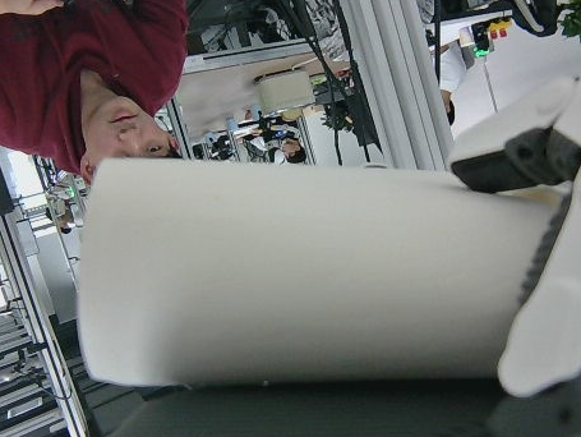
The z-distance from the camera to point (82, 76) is 1.24 m.
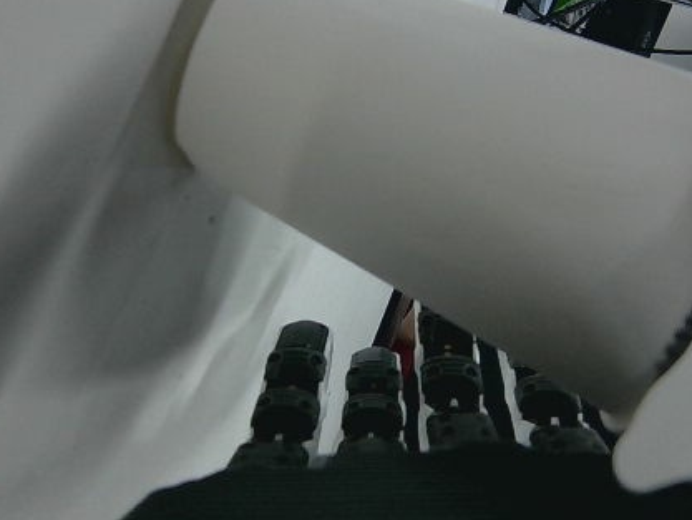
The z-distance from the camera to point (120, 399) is 0.18 m.
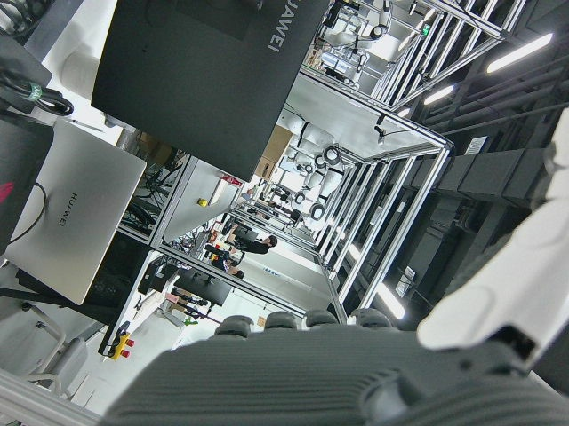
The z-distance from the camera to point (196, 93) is 0.68 m.
